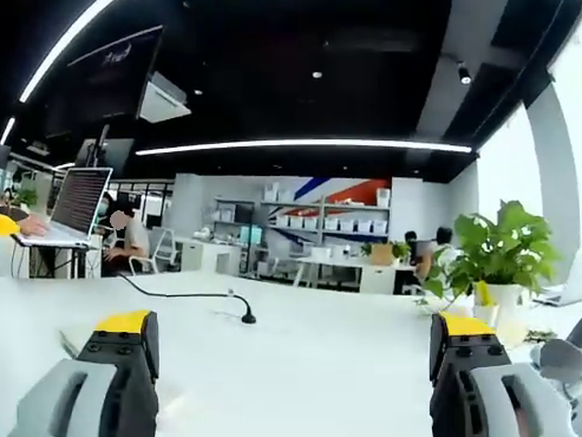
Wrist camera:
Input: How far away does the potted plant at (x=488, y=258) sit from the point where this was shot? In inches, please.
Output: 20 in
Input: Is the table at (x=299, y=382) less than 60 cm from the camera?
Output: Yes
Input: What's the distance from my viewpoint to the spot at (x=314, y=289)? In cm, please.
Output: 110 cm
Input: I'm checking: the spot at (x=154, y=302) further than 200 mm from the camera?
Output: Yes
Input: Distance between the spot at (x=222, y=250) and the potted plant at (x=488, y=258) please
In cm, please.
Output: 379 cm
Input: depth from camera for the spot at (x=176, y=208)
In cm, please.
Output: 550 cm
